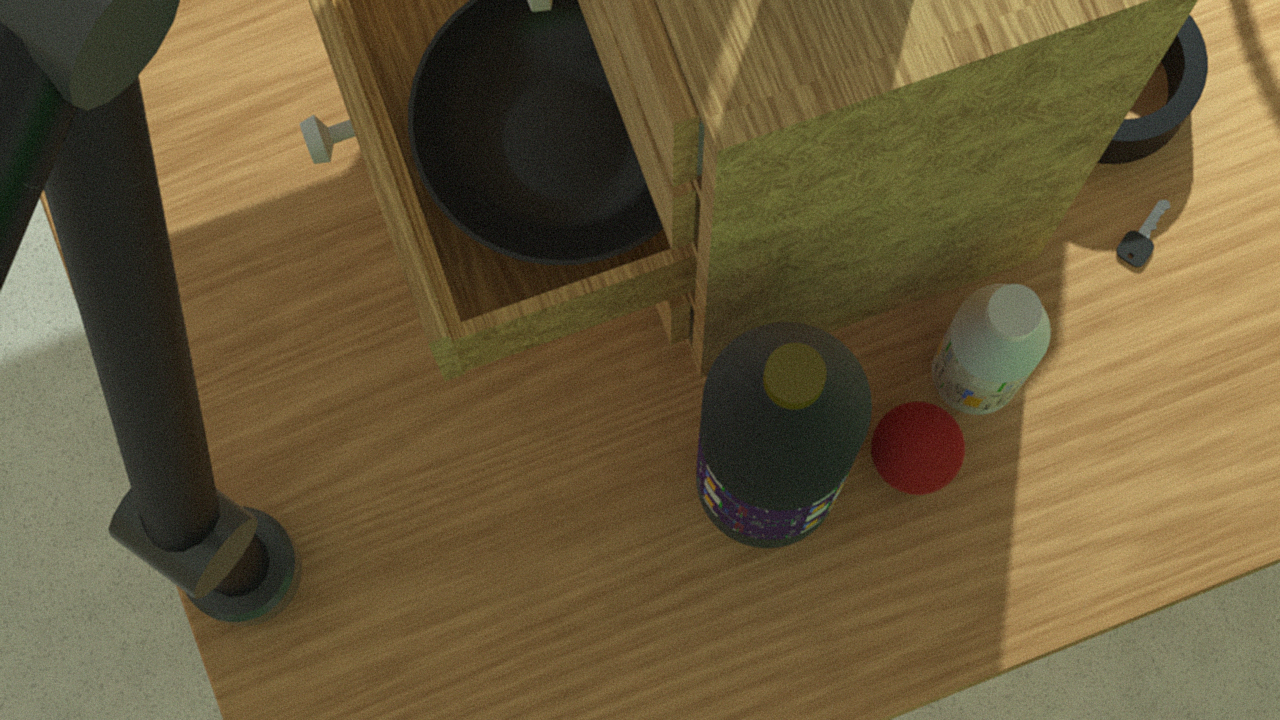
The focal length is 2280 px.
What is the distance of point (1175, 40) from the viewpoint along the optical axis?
1422 millimetres

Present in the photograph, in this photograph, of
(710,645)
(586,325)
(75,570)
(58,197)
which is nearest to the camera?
(58,197)

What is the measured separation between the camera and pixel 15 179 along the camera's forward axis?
2.295 ft

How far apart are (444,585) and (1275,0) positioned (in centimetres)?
65.0

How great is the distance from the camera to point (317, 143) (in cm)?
125.8

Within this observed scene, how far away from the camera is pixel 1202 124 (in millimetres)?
1453

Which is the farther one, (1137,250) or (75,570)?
(75,570)

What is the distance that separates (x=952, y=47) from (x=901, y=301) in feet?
1.482

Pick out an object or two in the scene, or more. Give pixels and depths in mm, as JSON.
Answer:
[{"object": "bottle", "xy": [990, 348], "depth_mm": 1287}]

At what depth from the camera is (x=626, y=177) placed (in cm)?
130.8

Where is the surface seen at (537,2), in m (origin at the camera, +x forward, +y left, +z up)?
(1.161, 0.052, 0.182)

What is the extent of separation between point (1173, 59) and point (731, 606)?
1.455 ft

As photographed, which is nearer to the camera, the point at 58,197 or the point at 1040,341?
the point at 58,197

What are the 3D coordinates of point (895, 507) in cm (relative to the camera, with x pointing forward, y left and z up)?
(140.2, -15.7, -9.1)

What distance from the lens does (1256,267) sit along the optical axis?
143.2cm

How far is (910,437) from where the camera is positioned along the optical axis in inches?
53.33

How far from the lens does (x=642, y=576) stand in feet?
4.575

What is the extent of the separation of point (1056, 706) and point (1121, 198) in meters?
0.733
